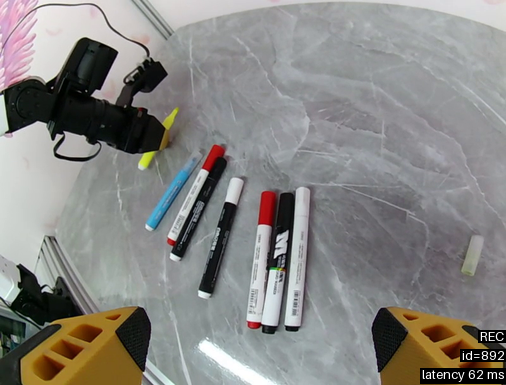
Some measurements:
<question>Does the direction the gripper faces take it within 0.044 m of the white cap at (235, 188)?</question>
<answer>No</answer>
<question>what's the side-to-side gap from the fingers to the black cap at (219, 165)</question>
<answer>0.054 m left</answer>
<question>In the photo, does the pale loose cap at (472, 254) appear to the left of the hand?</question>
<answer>No</answer>
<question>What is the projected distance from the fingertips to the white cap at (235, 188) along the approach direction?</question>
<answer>0.226 m</answer>
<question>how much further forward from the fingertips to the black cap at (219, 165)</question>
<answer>0.265 m</answer>
